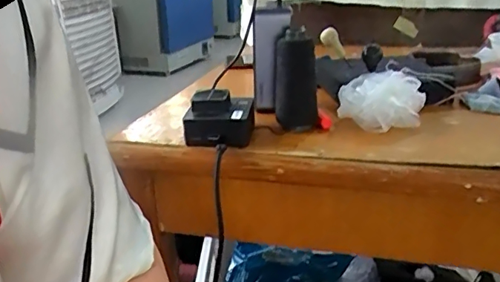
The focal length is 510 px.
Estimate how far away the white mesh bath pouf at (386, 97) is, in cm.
60.9
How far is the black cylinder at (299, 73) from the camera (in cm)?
58.0
